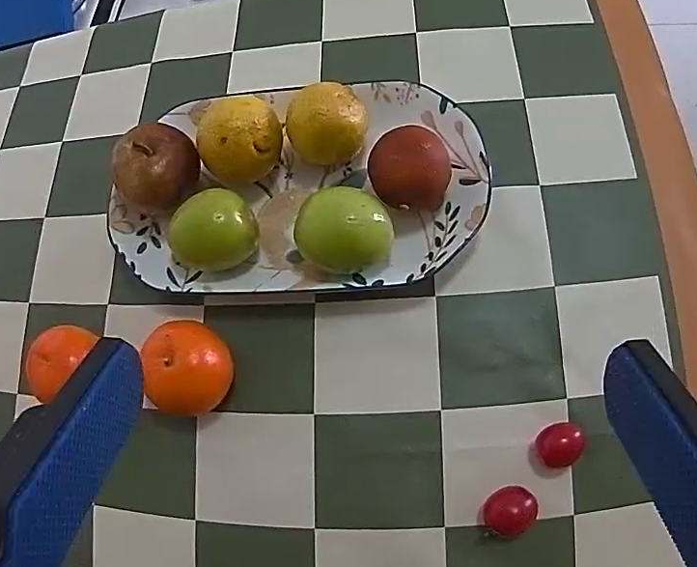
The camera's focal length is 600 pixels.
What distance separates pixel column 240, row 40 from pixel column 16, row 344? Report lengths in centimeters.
The distance is about 31.9 cm.

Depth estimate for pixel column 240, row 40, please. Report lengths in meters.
I'd estimate 0.480 m.

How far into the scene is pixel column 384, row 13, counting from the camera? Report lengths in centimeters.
46.7 cm, roughly.

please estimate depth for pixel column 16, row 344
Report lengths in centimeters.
It's roughly 42.3 cm from the lens.

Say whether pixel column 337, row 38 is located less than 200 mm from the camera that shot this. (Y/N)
N

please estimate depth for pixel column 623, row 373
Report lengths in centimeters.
It's 10.3 cm away.

